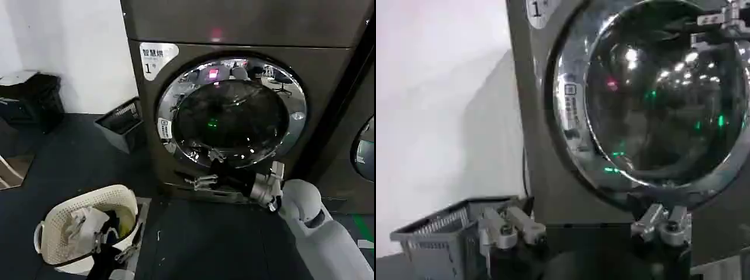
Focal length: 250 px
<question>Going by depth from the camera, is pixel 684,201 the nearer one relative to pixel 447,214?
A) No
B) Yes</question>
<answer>B</answer>
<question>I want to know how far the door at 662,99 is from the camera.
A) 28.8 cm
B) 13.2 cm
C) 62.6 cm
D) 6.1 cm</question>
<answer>C</answer>
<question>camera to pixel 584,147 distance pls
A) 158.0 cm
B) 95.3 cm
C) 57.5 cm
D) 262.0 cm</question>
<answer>C</answer>
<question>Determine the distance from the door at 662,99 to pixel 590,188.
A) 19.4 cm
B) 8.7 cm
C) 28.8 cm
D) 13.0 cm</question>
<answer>C</answer>
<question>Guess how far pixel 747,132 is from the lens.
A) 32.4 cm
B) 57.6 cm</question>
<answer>B</answer>
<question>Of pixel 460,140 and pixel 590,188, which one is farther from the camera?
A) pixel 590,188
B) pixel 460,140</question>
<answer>B</answer>
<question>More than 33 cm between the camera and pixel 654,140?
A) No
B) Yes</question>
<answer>B</answer>
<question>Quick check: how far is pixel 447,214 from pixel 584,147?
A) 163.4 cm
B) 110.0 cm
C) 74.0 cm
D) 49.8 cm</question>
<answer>C</answer>
